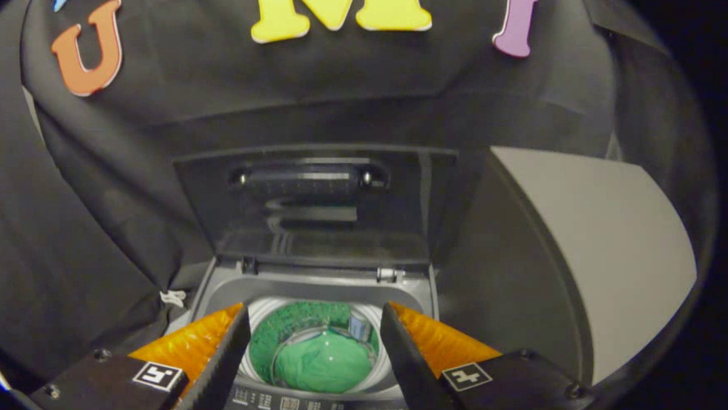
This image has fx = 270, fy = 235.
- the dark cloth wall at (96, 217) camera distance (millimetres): 558
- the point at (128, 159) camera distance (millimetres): 522
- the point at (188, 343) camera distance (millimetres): 85
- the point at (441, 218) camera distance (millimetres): 348
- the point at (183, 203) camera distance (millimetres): 680
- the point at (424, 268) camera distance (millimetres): 389
